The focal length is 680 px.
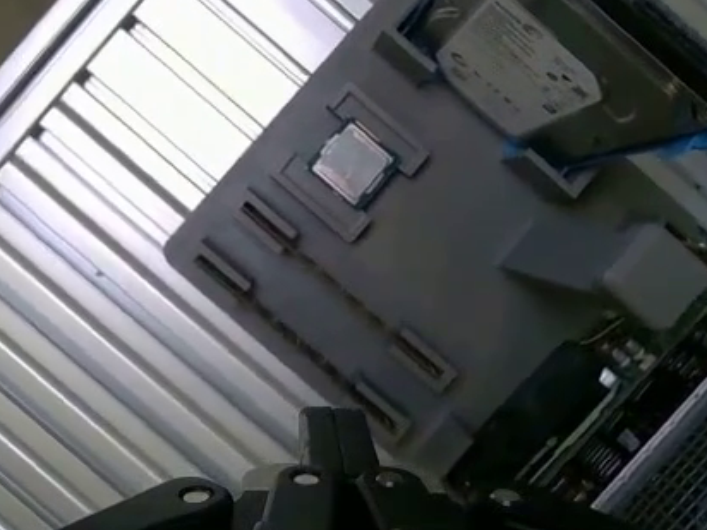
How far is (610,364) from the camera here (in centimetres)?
32.1

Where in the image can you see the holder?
[457,263]

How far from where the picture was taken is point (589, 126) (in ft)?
0.951

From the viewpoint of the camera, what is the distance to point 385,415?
37.0 centimetres

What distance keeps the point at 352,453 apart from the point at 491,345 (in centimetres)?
25.0

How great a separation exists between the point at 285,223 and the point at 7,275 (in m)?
0.159

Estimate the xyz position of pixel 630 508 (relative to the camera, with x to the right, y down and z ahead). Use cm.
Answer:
(12.4, 10.9, 32.5)

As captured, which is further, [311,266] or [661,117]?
[311,266]

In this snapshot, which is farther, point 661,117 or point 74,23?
point 74,23

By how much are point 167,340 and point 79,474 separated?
90mm

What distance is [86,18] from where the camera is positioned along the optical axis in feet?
1.159

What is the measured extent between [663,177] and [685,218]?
1.02 inches

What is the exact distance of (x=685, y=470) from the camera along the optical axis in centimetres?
31.8

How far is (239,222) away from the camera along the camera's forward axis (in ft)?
1.161

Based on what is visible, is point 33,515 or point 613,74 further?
point 33,515

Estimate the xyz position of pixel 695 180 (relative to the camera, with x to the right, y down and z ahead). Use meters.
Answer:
(0.189, -0.047, 0.393)

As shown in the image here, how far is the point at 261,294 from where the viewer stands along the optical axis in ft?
1.197

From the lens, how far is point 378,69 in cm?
36.1
